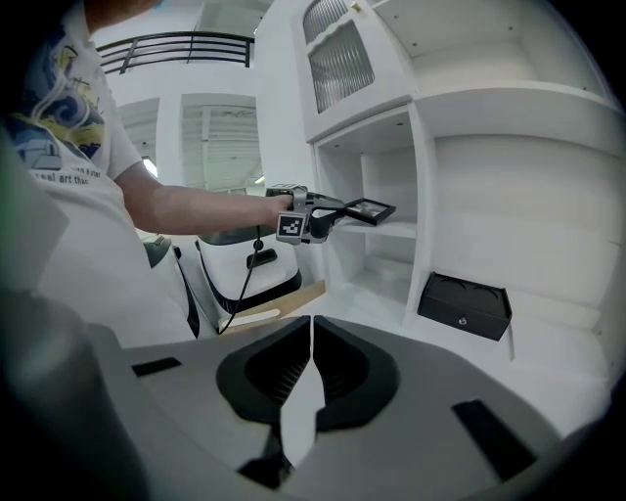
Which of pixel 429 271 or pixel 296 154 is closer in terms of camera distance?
pixel 429 271

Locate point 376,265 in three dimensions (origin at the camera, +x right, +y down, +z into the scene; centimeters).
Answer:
(25.3, 6.9, 58.9)

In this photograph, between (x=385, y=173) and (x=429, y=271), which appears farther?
(x=385, y=173)

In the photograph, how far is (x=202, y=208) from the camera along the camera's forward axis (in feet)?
0.714

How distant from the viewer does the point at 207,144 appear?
74.05 inches

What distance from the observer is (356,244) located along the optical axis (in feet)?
1.798

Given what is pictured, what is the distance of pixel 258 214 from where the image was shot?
0.876 ft

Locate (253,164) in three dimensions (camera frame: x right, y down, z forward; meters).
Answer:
(-1.557, -2.143, 3.322)

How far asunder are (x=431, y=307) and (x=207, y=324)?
3.229 ft

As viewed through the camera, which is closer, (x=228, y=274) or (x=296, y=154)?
(x=228, y=274)

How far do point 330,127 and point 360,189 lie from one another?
0.265 meters

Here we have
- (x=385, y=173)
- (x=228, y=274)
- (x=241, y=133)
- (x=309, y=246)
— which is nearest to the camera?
(x=385, y=173)

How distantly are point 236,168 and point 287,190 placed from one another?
3.871m

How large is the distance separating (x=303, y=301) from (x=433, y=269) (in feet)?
1.676

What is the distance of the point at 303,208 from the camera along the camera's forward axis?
29.1cm

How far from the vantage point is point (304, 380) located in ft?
0.770

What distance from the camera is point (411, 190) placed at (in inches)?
16.08

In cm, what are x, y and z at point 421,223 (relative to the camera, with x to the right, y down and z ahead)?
(19.4, -4.7, 23.6)

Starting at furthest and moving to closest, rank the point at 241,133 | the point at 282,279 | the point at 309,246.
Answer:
1. the point at 241,133
2. the point at 309,246
3. the point at 282,279

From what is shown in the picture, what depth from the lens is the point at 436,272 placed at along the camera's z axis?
403 millimetres

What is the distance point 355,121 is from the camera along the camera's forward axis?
259 mm

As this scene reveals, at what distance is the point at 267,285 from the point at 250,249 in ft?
0.705

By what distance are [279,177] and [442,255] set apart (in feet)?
3.809
